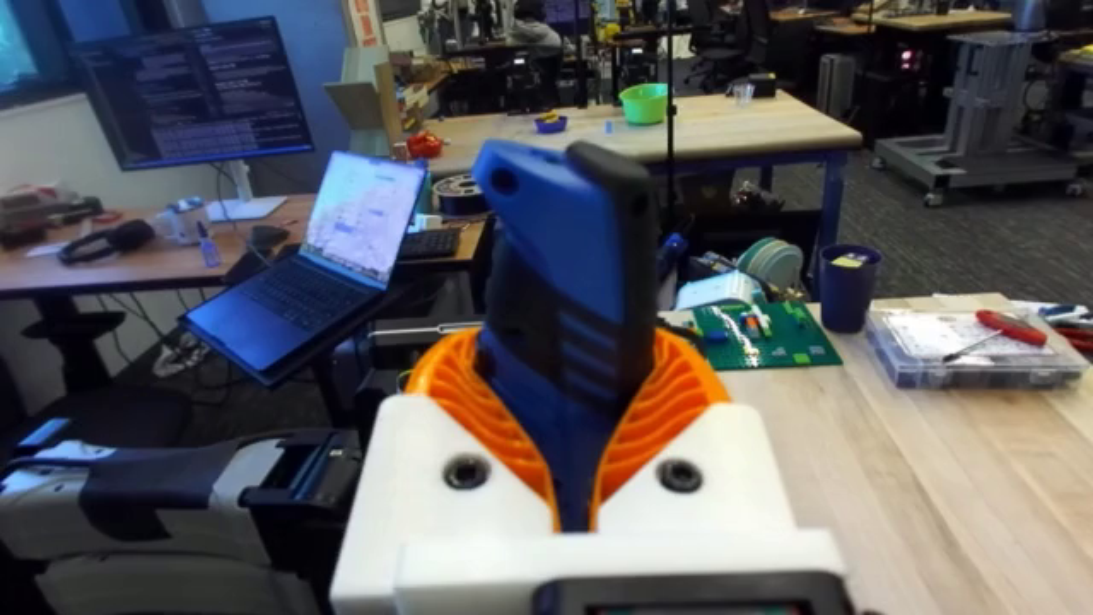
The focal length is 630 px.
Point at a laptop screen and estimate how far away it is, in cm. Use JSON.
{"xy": [361, 212], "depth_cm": 112.0}
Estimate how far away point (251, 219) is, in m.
1.804
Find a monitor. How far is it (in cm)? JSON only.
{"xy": [202, 89], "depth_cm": 172.1}
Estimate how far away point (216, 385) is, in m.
2.385
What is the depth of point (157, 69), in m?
1.696
